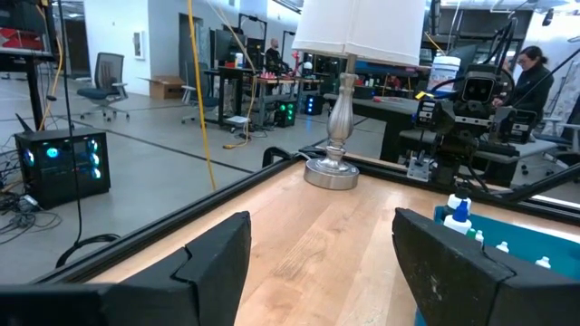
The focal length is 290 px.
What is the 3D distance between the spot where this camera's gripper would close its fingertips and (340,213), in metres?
0.419

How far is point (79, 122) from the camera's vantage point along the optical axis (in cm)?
312.1

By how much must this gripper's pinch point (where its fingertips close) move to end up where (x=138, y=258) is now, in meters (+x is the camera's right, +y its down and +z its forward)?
(-0.190, 0.089, 0.230)

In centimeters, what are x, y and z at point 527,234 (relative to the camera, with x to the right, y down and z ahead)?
(34.6, 10.0, 42.6)

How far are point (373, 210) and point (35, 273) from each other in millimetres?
1420

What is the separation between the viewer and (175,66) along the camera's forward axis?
4777mm

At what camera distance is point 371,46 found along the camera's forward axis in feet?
1.554

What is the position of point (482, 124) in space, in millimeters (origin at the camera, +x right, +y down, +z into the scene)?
(338, -74, 517)

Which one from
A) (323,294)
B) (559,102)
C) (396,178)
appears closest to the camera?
(323,294)

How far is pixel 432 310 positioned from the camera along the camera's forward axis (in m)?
0.080

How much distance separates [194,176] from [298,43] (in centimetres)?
192.3

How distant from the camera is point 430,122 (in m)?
0.541

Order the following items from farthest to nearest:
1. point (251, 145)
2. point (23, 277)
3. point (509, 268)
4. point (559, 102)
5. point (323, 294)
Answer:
point (559, 102)
point (251, 145)
point (23, 277)
point (323, 294)
point (509, 268)

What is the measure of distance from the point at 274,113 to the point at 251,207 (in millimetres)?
3512

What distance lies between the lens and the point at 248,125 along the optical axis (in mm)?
3547

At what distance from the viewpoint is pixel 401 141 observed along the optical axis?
1.041 m

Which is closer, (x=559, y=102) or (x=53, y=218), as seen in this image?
(x=53, y=218)

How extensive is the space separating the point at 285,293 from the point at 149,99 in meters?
5.089

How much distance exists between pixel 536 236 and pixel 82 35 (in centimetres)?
555.3

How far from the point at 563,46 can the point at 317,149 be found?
482.7 cm

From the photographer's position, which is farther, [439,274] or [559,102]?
[559,102]

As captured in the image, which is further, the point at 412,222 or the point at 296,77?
the point at 296,77

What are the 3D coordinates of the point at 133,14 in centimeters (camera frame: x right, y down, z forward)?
(-233.0, -221.9, 426.2)

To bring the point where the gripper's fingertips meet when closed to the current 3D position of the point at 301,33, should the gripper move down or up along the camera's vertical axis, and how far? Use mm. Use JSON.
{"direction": "up", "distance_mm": 252}

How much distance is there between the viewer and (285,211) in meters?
0.498

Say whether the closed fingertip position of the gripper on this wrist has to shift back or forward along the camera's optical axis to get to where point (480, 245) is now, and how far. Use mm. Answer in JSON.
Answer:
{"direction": "back", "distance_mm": 36}

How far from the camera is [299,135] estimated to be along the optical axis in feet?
12.401
